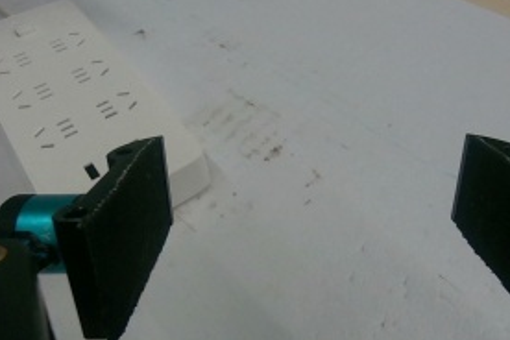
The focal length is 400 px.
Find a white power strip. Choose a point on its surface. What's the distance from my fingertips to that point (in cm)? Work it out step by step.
Where the fingertips would meet: at (312, 206), depth ~ 11.2 cm
White power strip: at (74, 104), depth ~ 25.0 cm
Ahead = object depth - fingertip depth = 25.0 - 11.2 = 13.8 cm
Right of the fingertips ~ -13.7 cm
Down from the fingertips ~ -5.5 cm
Distance = sqrt(ahead**2 + right**2 + down**2) = sqrt(13.8**2 + (-13.7)**2 + (-5.5)**2) = 20.2 cm
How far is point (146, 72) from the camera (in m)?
0.32
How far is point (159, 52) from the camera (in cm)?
33.0
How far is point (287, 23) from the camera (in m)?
0.35
